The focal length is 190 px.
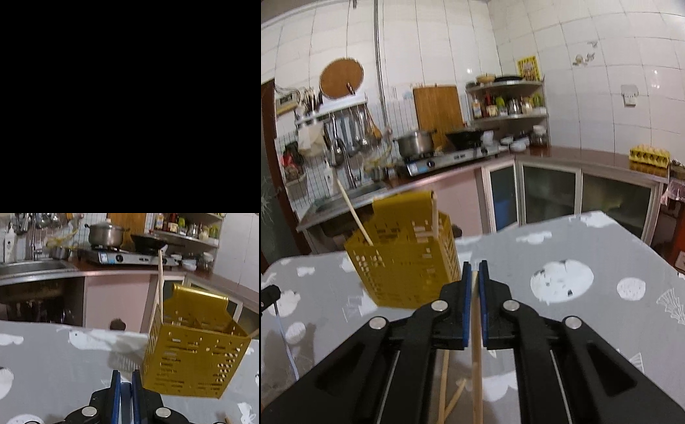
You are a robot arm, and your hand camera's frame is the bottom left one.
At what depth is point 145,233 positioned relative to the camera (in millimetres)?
1793

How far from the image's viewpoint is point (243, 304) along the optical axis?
1.17 metres

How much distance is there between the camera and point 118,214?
4.957 feet

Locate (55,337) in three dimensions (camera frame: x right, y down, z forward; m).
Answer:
(-0.160, 0.039, 0.381)

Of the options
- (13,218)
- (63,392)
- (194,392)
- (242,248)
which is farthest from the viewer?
(242,248)

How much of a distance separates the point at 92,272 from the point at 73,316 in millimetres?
376

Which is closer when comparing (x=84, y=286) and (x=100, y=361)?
(x=100, y=361)

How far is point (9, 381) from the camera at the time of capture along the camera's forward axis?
249 millimetres

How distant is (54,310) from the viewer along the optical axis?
137.0 cm

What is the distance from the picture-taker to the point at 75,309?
1182 mm

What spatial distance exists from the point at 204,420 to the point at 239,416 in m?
0.08

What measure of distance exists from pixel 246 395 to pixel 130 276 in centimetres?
107.2

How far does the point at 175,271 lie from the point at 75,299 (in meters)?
0.82

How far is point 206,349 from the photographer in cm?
25.6

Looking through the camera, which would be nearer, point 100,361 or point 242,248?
point 100,361

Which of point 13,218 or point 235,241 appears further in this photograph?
point 235,241

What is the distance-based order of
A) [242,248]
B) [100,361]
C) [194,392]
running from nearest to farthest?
1. [194,392]
2. [100,361]
3. [242,248]

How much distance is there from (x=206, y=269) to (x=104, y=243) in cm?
118.4

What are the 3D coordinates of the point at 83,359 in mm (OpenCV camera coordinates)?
(-86, 76, 337)

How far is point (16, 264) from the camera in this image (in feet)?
3.33

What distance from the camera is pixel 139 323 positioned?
154.0 centimetres

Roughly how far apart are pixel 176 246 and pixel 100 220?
0.97 m

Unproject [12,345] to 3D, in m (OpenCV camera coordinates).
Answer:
(-0.241, 0.052, 0.331)
